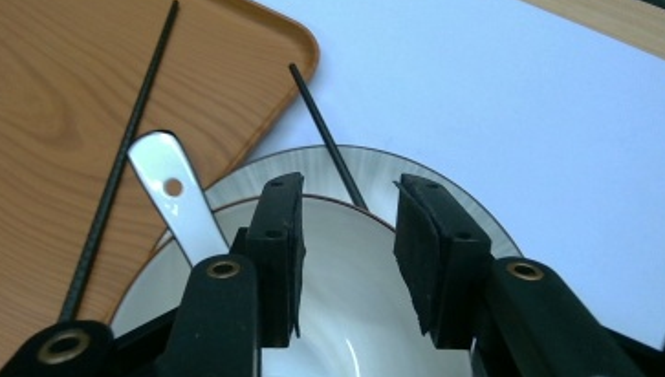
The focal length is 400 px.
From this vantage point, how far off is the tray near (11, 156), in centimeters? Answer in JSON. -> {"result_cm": 21.5}
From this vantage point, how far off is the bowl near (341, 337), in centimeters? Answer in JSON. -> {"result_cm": 16.9}
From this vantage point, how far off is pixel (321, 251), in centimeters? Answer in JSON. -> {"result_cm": 15.8}
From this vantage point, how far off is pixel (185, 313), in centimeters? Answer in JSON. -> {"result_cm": 5.9}
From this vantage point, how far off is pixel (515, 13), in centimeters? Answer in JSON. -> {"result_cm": 30.7}
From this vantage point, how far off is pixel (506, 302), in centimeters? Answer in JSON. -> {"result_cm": 6.5}
